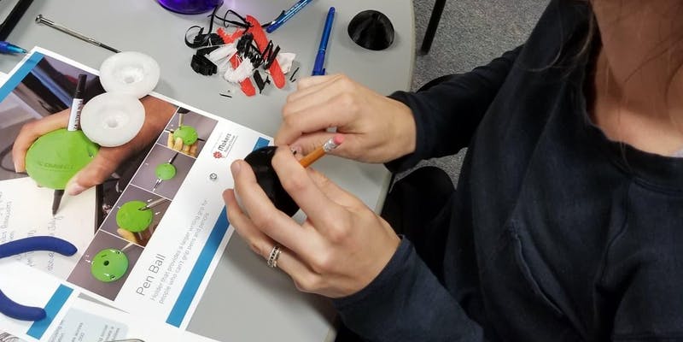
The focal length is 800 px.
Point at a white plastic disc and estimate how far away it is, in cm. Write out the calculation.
Position in the image: (112, 119)
Edges: (80, 125), (143, 112)
Apparent size = sqrt((143 - 80)^2 + (125 - 112)^2) = 64 px
Actual size: about 4.9 cm
Depth = focal length * actual size / apparent size = 800 * 4.9 / 64 = 61.3 cm
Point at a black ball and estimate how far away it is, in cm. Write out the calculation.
Position in the image: (271, 179)
Edges: (254, 150), (290, 215)
Apparent size = sqrt((290 - 254)^2 + (215 - 150)^2) = 74 px
Actual size: about 5.2 cm
Depth = focal length * actual size / apparent size = 800 * 5.2 / 74 = 56.2 cm
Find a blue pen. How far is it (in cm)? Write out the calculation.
Position in the image: (323, 44)
Edges: (317, 75), (332, 7)
Apparent size = sqrt((332 - 317)^2 + (75 - 7)^2) = 70 px
Actual size: about 5.9 cm
Depth = focal length * actual size / apparent size = 800 * 5.9 / 70 = 67.4 cm
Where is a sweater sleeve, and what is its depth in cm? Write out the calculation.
Position in the image: (452, 110)
Edges: (389, 168), (521, 45)
Apparent size = sqrt((521 - 389)^2 + (168 - 45)^2) = 180 px
Actual size: about 15.4 cm
Depth = focal length * actual size / apparent size = 800 * 15.4 / 180 = 68.4 cm
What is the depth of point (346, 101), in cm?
60.1
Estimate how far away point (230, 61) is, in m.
0.66
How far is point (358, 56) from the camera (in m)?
0.70
